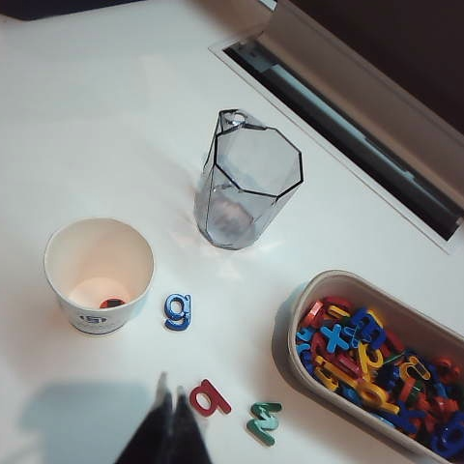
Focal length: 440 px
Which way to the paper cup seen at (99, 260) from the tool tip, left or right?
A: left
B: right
A

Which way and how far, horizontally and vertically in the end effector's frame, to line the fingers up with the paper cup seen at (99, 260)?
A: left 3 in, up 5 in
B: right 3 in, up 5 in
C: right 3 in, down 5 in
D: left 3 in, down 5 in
D

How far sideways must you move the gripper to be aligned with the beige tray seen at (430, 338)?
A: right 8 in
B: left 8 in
A

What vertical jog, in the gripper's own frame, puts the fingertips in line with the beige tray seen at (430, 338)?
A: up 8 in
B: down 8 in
B

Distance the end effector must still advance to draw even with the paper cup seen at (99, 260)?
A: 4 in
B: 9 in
B

